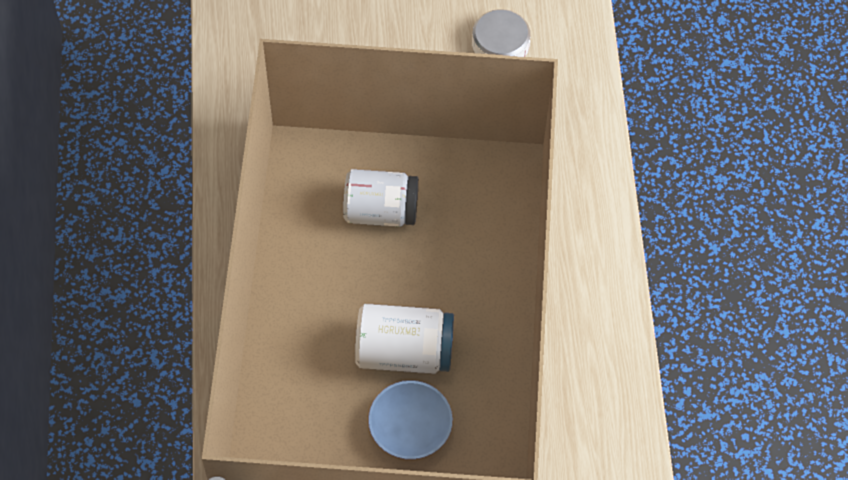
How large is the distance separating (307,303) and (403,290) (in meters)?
0.133

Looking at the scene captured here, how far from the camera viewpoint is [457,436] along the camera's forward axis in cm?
245.3

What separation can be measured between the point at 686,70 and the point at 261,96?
1.375 m

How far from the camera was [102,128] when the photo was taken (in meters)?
3.584

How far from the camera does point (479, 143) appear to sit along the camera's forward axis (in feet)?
8.733

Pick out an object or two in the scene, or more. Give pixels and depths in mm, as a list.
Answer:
- can (501,34): 2710 mm

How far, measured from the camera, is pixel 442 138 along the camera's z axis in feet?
8.743

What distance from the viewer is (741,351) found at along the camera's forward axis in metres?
3.381

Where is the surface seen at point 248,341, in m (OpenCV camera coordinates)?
(-0.238, 0.138, 2.514)

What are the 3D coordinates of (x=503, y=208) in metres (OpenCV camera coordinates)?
(0.112, -0.044, 2.613)

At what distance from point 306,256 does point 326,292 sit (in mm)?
63

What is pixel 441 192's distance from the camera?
2.624 m

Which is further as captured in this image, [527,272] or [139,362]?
[139,362]

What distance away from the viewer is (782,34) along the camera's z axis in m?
3.703

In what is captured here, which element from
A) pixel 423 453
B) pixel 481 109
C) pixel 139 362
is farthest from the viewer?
pixel 139 362

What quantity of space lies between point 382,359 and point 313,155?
0.364 meters

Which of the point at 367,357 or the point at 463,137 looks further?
the point at 463,137

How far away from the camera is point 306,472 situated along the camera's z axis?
2219 mm
